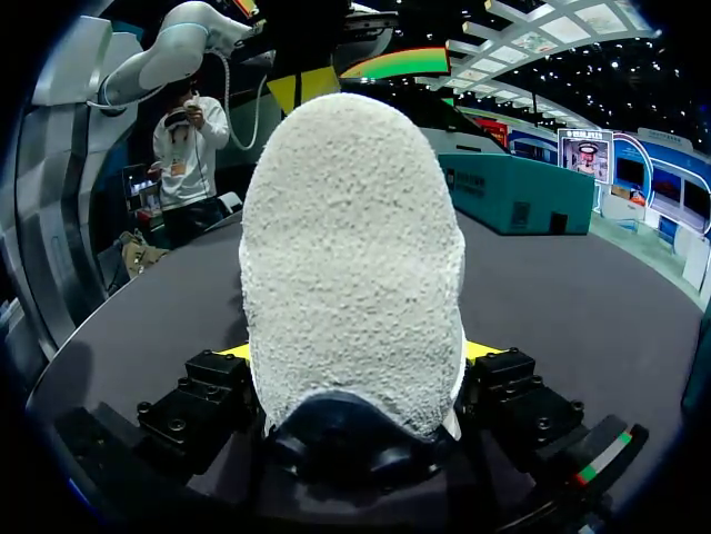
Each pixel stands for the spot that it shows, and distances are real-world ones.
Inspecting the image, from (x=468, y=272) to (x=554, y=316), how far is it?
0.11 meters

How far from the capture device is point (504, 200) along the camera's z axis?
34.3 cm

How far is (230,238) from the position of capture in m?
0.40

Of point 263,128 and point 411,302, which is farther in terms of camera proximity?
point 263,128

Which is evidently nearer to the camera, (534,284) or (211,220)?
(534,284)

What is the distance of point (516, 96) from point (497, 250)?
7.03 meters

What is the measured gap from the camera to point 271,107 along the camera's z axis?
219.1cm

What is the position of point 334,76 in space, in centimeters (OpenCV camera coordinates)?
(-1.5, -10.5, 10.9)

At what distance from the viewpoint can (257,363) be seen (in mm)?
62

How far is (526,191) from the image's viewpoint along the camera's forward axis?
0.33 m

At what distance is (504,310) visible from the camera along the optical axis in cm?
17.5

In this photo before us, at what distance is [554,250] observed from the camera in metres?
0.29

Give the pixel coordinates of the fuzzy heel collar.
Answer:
[350,257]

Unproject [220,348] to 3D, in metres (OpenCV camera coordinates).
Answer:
(-0.105, 0.069, 0.144)

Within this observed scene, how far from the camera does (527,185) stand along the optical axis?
320mm

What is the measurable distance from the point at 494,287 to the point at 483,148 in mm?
2893

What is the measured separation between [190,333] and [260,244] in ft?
0.55

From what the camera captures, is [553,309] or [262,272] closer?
[262,272]
